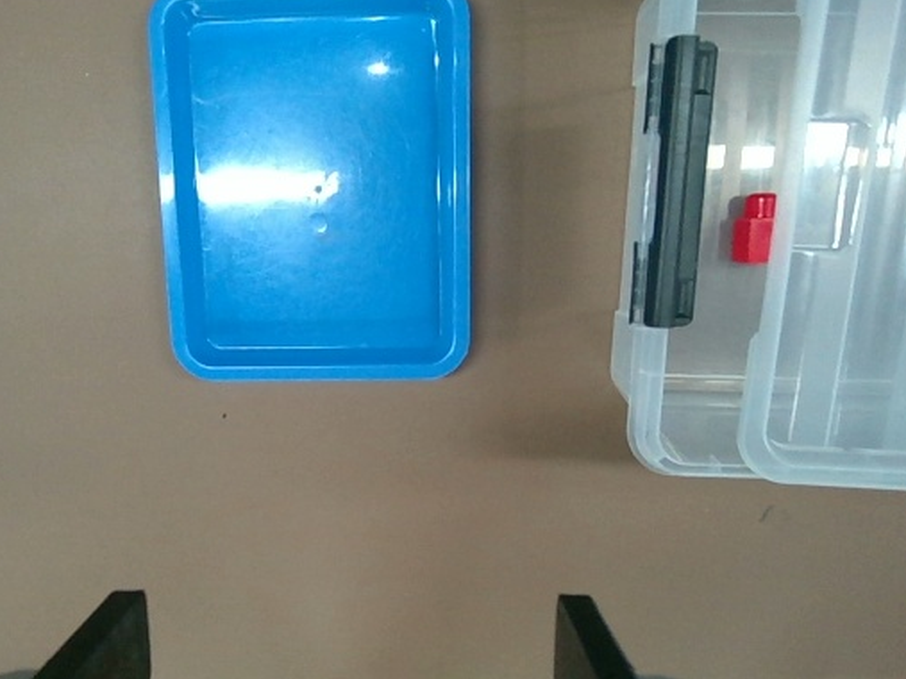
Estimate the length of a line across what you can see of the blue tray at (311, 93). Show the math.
Physical span ≈ 26.3 cm
Opposite edges: (159, 175), (469, 175)
Span in pixels = 469 − 159 = 310 px
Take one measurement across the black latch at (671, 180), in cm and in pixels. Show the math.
Physical span ≈ 17.6 cm
Opposite edges: (658, 326), (685, 36)
Span in pixels = √((685 − 658)² + (326 − 36)²) = 291 px
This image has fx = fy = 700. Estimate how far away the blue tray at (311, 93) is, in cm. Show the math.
Depth = focal length × physical span / span in pixels = 700 × 26.3 / 310 = 59.4 cm
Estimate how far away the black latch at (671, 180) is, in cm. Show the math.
Depth = focal length × physical span / span in pixels = 700 × 17.6 / 291 = 42.3 cm
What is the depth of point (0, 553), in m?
0.690
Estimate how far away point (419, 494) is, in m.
0.659
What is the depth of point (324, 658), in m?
0.697
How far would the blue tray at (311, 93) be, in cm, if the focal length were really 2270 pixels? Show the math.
Depth = focal length × physical span / span in pixels = 2270 × 26.3 / 310 = 192.6 cm
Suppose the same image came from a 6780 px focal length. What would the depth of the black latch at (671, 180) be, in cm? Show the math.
Depth = focal length × physical span / span in pixels = 6780 × 17.6 / 291 = 410.1 cm
